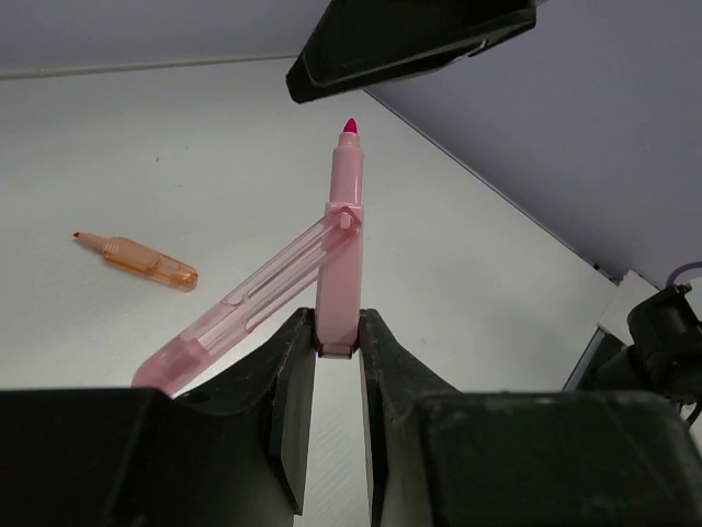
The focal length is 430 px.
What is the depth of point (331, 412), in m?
0.041
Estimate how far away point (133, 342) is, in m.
0.348
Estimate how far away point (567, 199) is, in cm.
71.6
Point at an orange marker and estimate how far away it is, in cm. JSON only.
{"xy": [125, 253], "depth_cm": 38.9}
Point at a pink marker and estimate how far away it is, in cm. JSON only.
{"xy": [340, 275], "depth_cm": 13.2}
